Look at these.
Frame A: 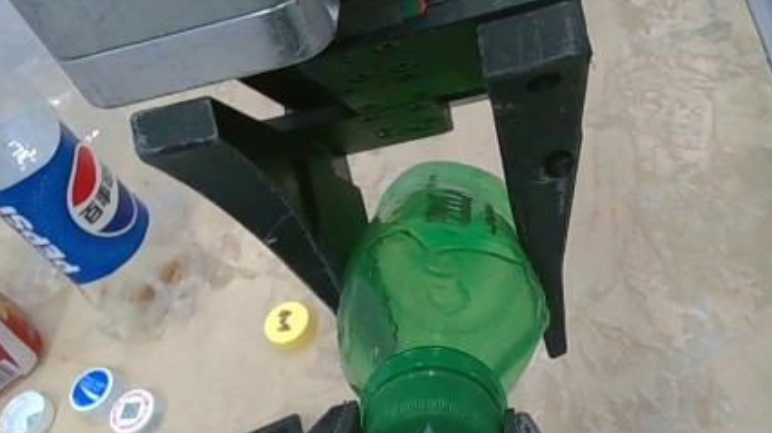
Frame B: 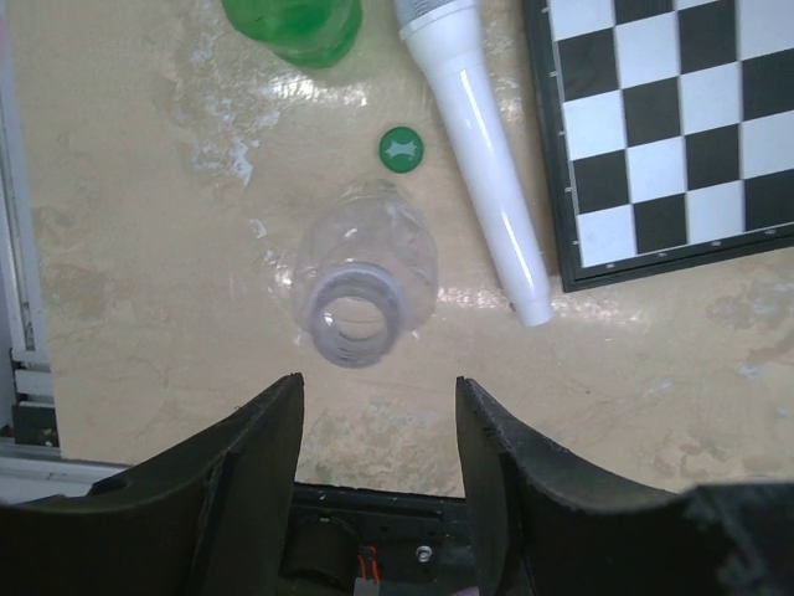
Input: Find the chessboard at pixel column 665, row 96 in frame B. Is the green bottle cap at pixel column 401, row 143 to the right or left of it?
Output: left
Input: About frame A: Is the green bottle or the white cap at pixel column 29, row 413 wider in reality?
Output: the green bottle
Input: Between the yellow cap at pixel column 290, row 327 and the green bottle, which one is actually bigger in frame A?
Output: the green bottle
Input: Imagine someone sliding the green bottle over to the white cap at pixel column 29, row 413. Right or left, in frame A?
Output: left
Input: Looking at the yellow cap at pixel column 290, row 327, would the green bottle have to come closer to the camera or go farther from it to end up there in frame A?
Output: farther
